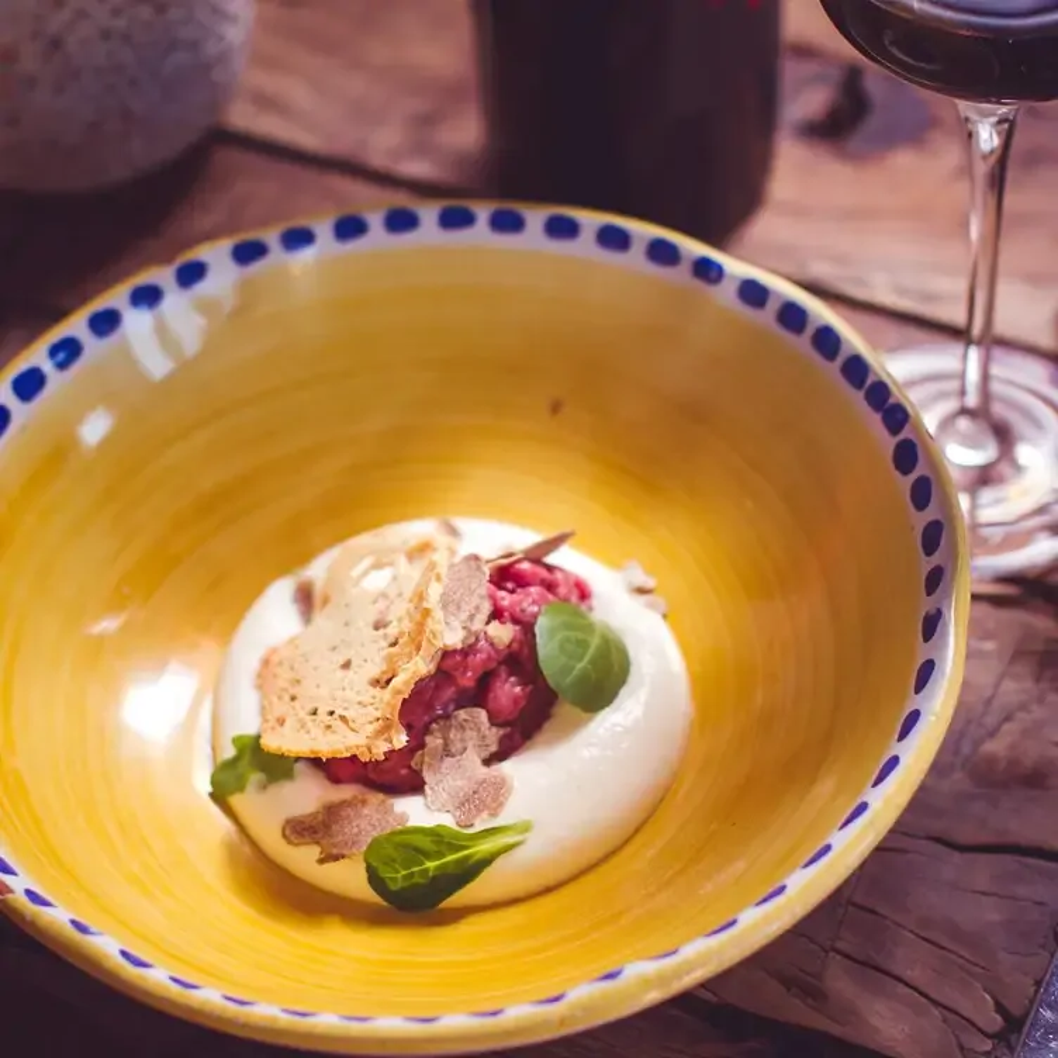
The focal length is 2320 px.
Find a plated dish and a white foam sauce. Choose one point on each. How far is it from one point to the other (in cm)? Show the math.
Plated dish: at (448, 716), depth: about 52.0 cm
White foam sauce: at (547, 773), depth: about 51.5 cm
Difference in the image plane: about 2.5 cm
Depth difference = 52.0 - 51.5 = 0.5 cm
Total distance = sqrt(difference in the image plane^2 + depth difference^2) = sqrt(2.5^2 + 0.5^2) = 2.5 cm
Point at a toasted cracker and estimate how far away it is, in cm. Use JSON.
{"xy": [359, 650], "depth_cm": 53.1}
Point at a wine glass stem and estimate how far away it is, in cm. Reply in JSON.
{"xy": [984, 244], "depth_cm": 56.9}
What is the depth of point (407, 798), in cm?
51.5
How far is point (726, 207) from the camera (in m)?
0.675
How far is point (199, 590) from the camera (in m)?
0.580
